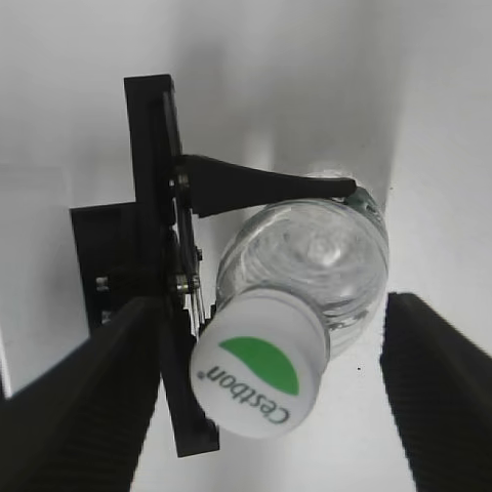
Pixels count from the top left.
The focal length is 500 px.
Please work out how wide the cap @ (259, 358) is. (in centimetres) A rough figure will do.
3 cm.
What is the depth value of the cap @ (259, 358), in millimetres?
115 mm.
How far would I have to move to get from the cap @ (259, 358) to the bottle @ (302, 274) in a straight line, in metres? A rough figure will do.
0.06 m.
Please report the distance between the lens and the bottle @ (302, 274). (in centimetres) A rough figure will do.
17 cm.
